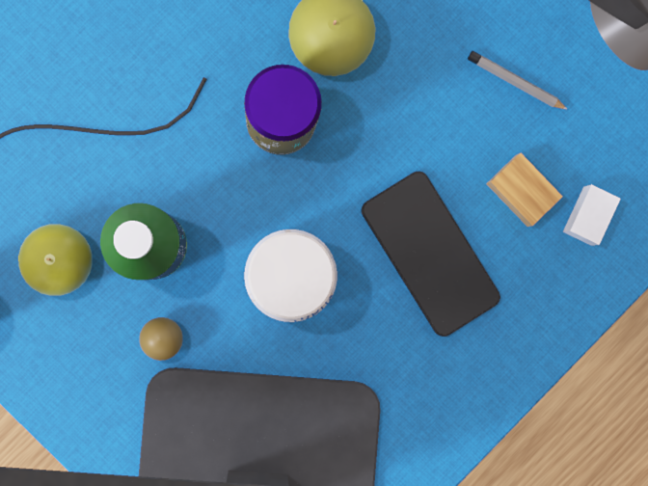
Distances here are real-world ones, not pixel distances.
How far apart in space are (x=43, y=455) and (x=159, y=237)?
849mm

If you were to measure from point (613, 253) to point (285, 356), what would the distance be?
1.082 ft

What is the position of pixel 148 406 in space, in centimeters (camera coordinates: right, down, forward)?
(-16.3, 15.2, 112.0)

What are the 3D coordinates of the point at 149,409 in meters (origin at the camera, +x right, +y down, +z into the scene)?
(-0.162, 0.154, 1.120)

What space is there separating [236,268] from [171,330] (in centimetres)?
8.9

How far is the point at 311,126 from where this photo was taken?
40.37 inches

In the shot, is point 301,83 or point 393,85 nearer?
point 301,83

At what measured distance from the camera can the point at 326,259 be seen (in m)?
1.035

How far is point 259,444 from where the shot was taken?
112.4cm

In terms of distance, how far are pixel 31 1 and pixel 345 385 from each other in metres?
0.466

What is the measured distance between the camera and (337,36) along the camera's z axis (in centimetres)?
107.5

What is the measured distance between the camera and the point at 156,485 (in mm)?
958

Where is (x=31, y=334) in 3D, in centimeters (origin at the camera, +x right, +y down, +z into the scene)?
(-27.3, 8.5, 112.6)

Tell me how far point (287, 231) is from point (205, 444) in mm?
223

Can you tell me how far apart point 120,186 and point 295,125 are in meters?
0.207

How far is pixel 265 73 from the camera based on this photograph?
1.022 m

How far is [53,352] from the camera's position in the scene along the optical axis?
1.127 metres

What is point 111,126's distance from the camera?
3.725 feet

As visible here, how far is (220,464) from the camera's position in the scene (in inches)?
44.17
